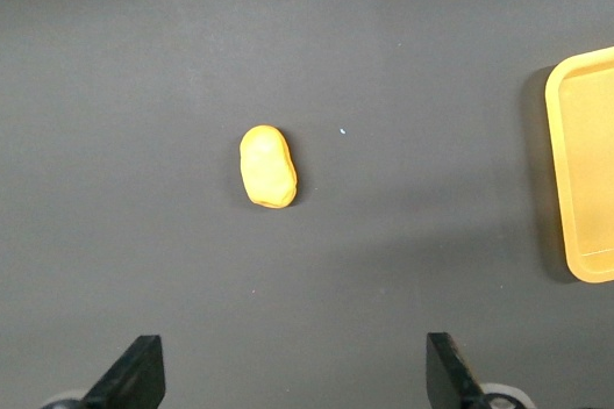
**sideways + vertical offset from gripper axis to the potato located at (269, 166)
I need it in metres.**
0.049 m left, 0.062 m up

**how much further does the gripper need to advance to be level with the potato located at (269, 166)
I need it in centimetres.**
approximately 32.2 cm

